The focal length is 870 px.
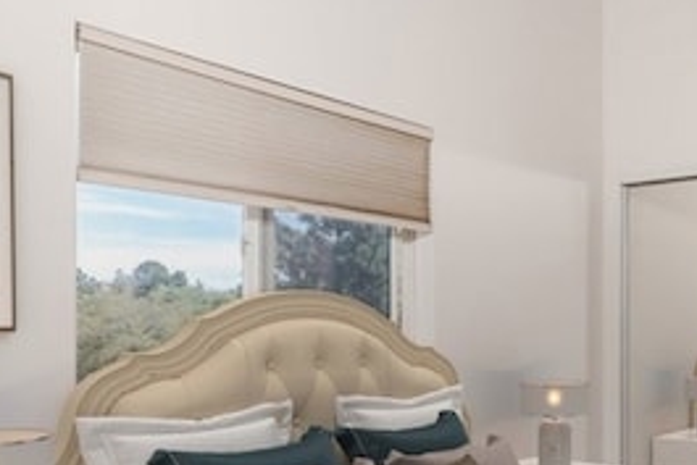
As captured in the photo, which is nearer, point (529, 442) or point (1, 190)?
point (1, 190)

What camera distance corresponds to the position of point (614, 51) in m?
4.90

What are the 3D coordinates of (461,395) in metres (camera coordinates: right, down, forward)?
(0.48, 0.70, 3.68)

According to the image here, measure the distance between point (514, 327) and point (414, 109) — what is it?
46.0 inches

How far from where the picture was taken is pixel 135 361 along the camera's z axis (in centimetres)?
280

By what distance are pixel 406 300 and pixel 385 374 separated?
548 millimetres

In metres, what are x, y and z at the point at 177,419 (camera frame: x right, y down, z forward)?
(-0.51, 0.58, 2.78)

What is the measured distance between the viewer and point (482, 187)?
4.19m

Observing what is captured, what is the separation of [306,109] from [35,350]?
1.35m

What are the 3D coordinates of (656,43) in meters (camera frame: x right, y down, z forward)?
(1.68, -1.04, 4.71)

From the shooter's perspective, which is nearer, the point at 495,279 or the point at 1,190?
the point at 1,190

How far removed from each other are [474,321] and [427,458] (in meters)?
1.29

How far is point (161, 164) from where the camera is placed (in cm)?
306

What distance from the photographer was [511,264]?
4.30 meters

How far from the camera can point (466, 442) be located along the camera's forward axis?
10.6 ft

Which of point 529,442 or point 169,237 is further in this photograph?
point 529,442

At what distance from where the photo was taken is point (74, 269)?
9.34ft

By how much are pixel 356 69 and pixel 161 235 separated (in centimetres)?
109

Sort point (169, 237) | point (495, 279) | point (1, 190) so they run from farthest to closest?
1. point (495, 279)
2. point (169, 237)
3. point (1, 190)

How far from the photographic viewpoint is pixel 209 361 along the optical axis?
295cm

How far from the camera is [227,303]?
3253mm

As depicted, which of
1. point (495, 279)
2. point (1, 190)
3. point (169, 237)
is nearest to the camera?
point (1, 190)

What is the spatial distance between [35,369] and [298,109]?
1.36m
